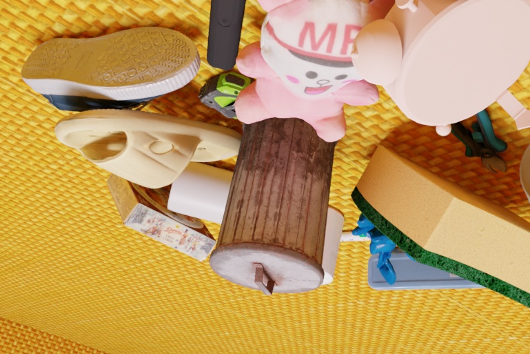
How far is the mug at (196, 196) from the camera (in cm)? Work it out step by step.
Opposite edges: (171, 184), (227, 199)
True size across the line of sight: about 8.6 cm
Size in pixels = sqrt((227 - 171)^2 + (199 - 184)^2) = 58 px
Focal length: about 630 px
Depth = focal length * true size / size in pixels = 630 * 8.6 / 58 = 93.4 cm
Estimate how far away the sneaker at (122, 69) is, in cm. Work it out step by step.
Opposite edges: (22, 79), (199, 55)
True size across the line of sight: about 19.9 cm
Size in pixels = sqrt((199 - 22)^2 + (79 - 55)^2) = 179 px
Depth = focal length * true size / size in pixels = 630 * 19.9 / 179 = 70.0 cm
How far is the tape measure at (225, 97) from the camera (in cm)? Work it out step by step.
Opposite edges: (241, 74), (224, 116)
True size across the line of sight: about 5.3 cm
Size in pixels = sqrt((241 - 224)^2 + (116 - 74)^2) = 45 px
Depth = focal length * true size / size in pixels = 630 * 5.3 / 45 = 74.2 cm
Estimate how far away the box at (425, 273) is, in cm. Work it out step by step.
Opposite edges: (372, 288), (484, 287)
True size across the line of sight: about 18.4 cm
Size in pixels = sqrt((484 - 372)^2 + (288 - 287)^2) = 112 px
Depth = focal length * true size / size in pixels = 630 * 18.4 / 112 = 103.5 cm
